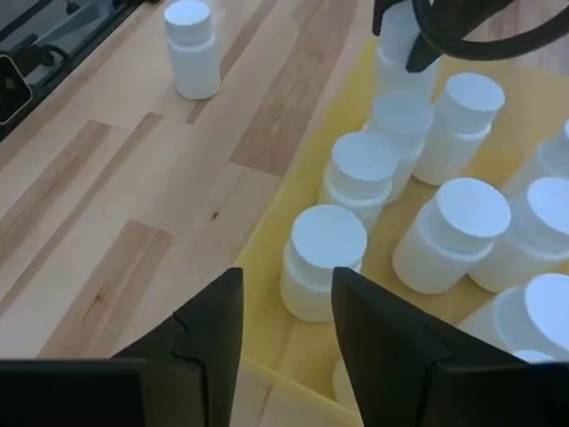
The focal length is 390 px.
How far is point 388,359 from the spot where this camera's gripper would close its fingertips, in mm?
41

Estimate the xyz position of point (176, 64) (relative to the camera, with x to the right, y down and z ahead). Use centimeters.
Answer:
(-9.0, -12.2, 31.1)

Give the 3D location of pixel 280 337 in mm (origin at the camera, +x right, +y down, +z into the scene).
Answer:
(-3, 73, 226)

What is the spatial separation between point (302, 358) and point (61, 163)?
9.18 inches

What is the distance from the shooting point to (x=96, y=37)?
0.379 metres

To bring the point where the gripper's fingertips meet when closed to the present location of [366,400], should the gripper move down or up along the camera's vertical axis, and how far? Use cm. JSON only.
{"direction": "down", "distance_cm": 2.1}

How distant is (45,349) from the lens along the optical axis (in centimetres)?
21.4

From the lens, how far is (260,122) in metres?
0.324

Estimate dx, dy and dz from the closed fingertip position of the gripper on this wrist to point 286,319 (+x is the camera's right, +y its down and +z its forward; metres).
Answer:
(-0.001, 0.044, 0.122)

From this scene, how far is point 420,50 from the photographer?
224 millimetres

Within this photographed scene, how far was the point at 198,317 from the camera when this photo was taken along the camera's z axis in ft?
0.237

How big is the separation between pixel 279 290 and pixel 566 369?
0.207 m

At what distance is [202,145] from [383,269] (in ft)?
0.548

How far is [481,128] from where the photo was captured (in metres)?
0.251

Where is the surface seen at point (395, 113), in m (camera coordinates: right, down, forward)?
(0.064, -0.059, 0.232)

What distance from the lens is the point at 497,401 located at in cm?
4.7

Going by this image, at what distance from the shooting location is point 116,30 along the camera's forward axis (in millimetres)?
389

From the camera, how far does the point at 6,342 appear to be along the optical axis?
8.43 inches

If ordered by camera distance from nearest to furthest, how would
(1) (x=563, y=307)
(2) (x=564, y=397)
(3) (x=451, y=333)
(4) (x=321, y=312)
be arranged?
1. (2) (x=564, y=397)
2. (3) (x=451, y=333)
3. (1) (x=563, y=307)
4. (4) (x=321, y=312)

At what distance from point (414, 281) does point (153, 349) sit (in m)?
0.204

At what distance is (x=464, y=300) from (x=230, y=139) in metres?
0.203

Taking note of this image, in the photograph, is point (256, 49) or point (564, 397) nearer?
point (564, 397)

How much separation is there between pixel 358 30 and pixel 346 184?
0.262m

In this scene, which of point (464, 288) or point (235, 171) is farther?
point (235, 171)

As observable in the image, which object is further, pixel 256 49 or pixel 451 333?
pixel 256 49

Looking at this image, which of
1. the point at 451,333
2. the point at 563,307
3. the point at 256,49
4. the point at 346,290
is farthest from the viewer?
the point at 256,49

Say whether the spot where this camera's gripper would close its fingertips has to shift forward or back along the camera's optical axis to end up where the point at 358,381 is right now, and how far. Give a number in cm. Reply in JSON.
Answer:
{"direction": "back", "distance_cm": 2.2}
